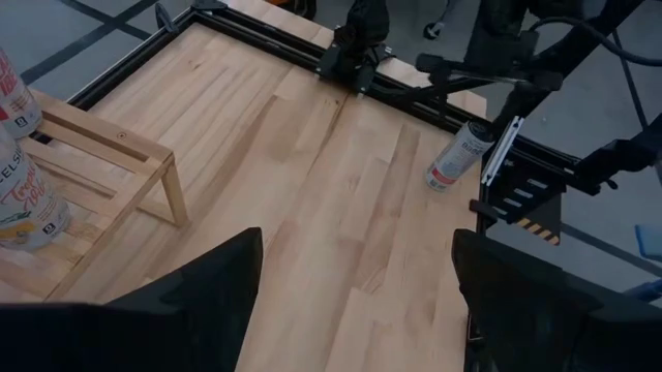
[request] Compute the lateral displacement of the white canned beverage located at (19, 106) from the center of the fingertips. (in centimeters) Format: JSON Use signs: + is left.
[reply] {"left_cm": 31.1}
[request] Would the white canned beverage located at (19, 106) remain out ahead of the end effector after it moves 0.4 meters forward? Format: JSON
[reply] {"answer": false}
